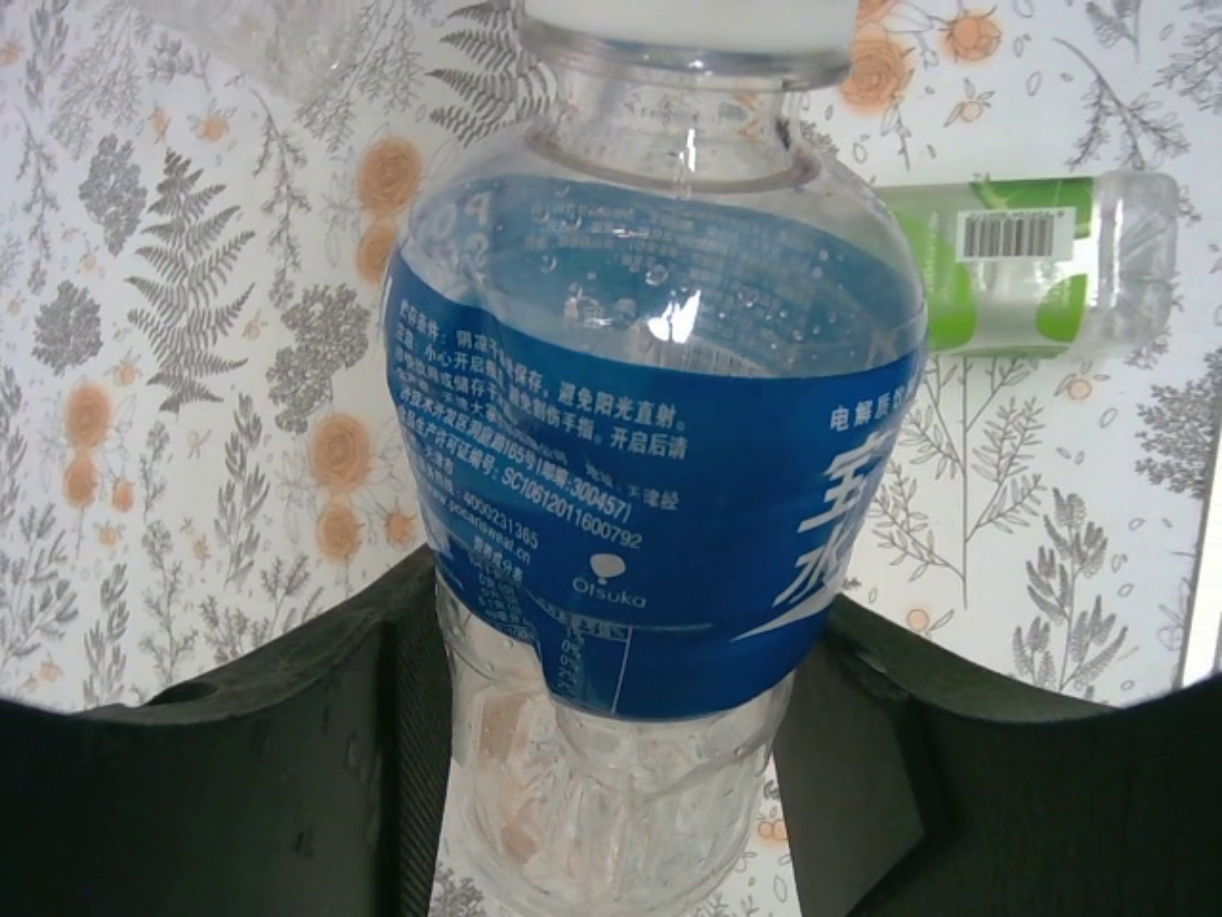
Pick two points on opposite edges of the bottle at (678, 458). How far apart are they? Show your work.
Actual span ≈ 5.2 cm
Edge pixels: (411, 458), (884, 458)
Span in pixels = 884 - 411 = 473 px
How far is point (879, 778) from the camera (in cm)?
7.2
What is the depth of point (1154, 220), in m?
0.230
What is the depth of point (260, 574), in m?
0.412
